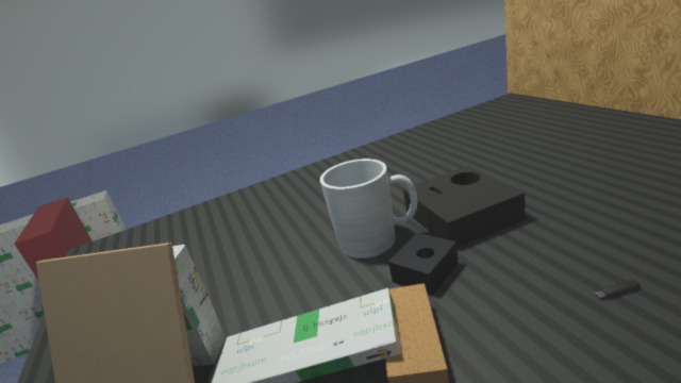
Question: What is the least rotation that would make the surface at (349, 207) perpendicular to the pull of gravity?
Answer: roughly 89 deg

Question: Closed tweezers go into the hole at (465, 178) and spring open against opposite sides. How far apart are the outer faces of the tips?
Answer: roughly 5 cm

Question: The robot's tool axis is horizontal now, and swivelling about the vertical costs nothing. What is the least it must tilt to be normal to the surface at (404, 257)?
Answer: roughly 90 deg

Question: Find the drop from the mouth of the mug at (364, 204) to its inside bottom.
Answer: roughly 11 cm

